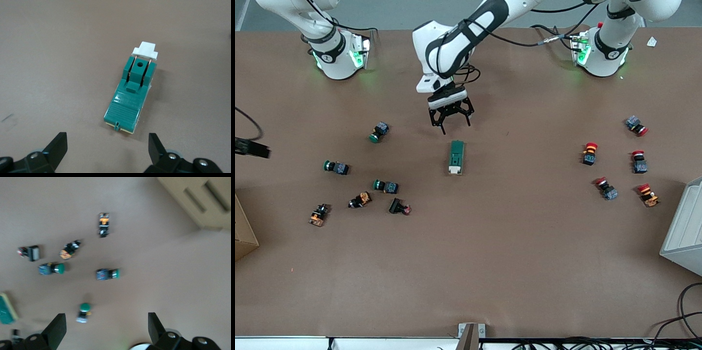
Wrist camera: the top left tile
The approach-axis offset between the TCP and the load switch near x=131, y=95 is 4 centimeters.
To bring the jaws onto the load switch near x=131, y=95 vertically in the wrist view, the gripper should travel 5 centimeters up.
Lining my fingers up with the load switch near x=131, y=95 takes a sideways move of 3 centimeters to the right.
